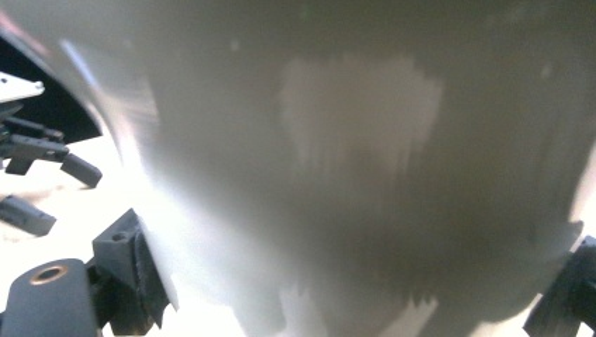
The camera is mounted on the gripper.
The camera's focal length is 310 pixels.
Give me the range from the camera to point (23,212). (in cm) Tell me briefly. The estimated depth of point (23,212) from the camera is 24.4 centimeters.
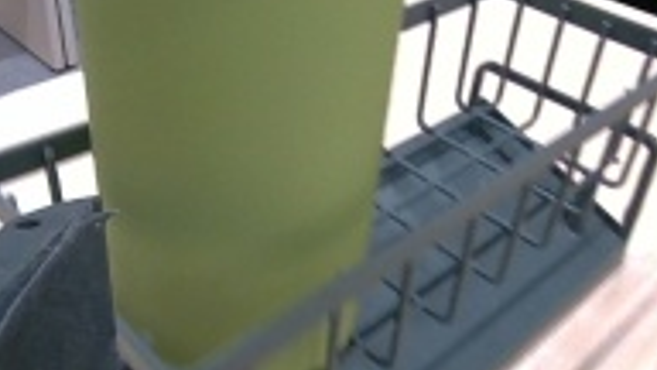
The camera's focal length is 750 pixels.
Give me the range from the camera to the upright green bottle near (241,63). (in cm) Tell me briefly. The estimated depth of the upright green bottle near (241,63) from the camera is 13.7 centimeters.
